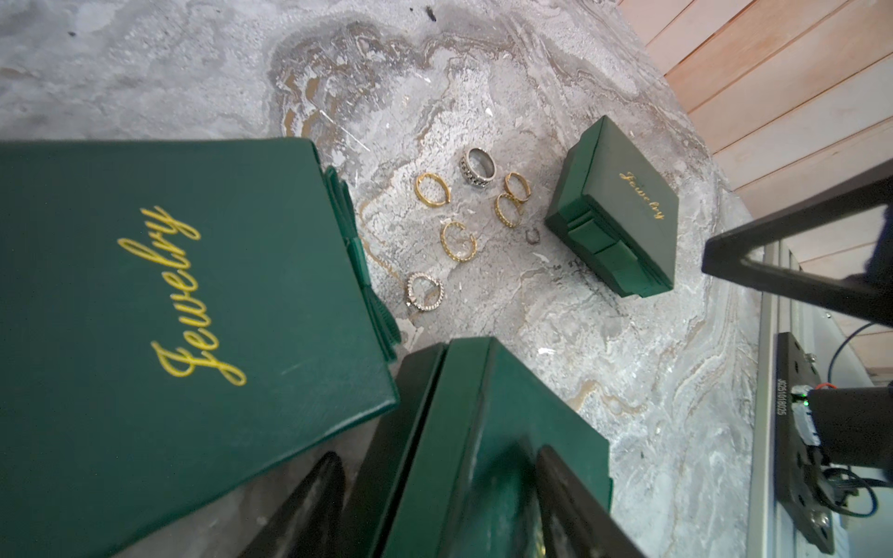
Right now, the small green box near (612, 215) is 15.3 cm from the gripper tips.
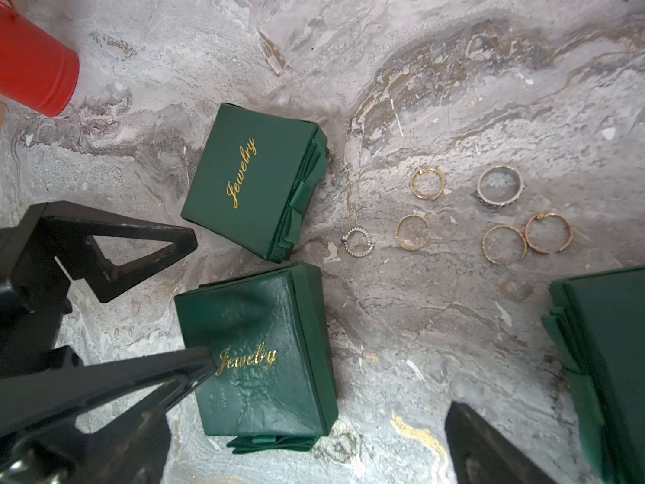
Right now, the marble is 20.4 cm from the gripper tips.
